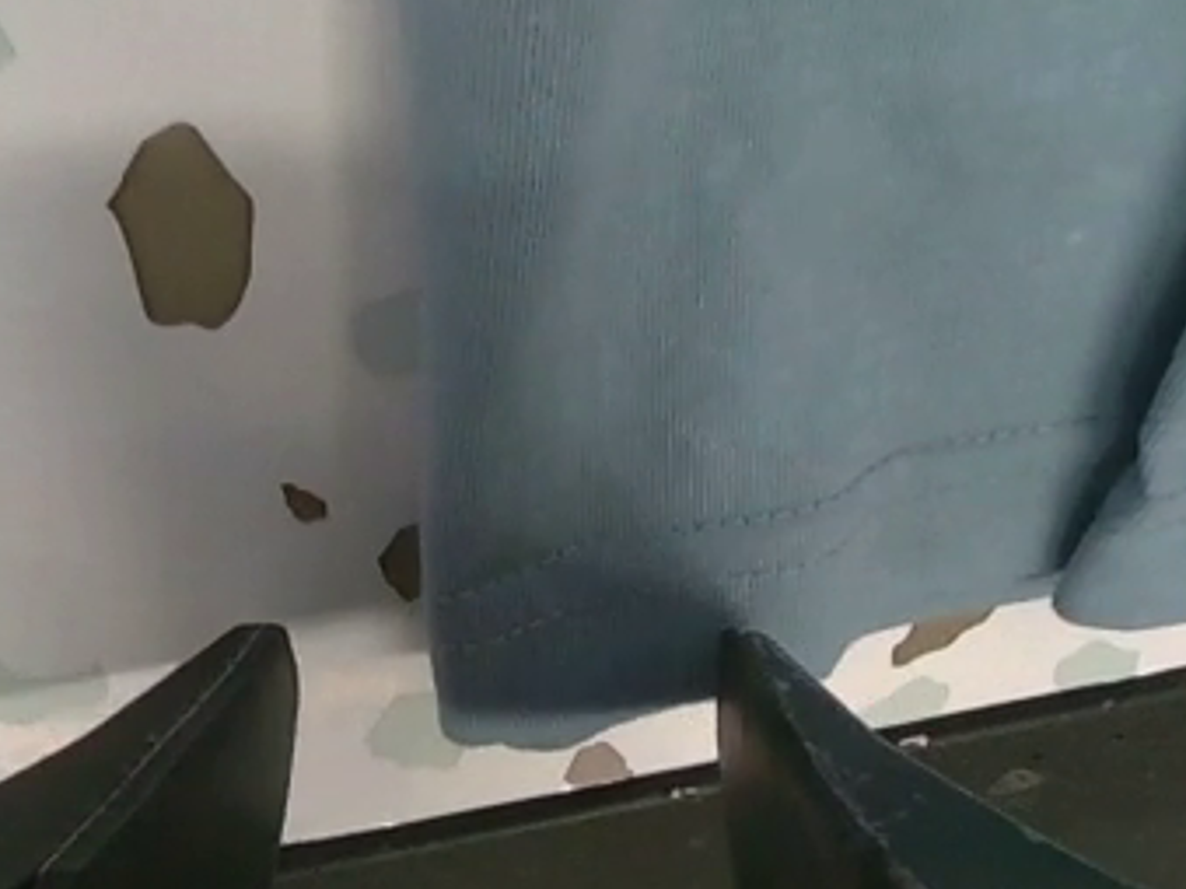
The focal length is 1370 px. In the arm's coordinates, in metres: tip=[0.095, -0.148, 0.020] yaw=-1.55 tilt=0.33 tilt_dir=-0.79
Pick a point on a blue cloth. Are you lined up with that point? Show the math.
Blue cloth: pixel (1037, 54)
Spot straight below the gripper: (485, 608)
Gap right in the image ≈ 0.058 m
Gap up in the image ≈ 0.059 m
Image right, in the arm's axes = (cos(yaw), sin(yaw)) = (cos(-1.55), sin(-1.55)) = (0.021, -1.000)
Image up, in the arm's axes = (-sin(yaw), cos(yaw)) = (1.000, 0.021)
Move = gap right * image right + gap up * image up = 0.058 * (0.021, -1.000) + 0.059 * (1.000, 0.021) = (0.060, -0.057) m
Target = tip + move = (0.095, -0.148) + (0.060, -0.057) = (0.155, -0.205) m
Length of the move = sqrt(0.060^2 + (-0.057)^2) = 0.083 m
Lined up (within 0.02 m)? 0.083 >= 0.02, so no
